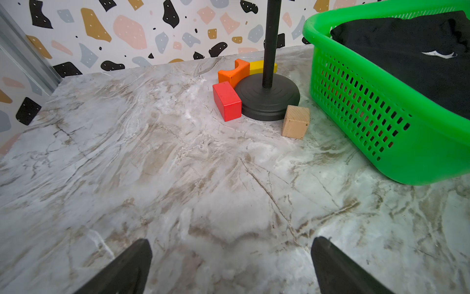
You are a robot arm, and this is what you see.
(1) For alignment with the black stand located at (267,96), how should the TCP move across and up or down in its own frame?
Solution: Right: 5.4 cm, up: 4.3 cm.
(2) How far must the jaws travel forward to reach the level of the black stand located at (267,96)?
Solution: 20.2 cm.
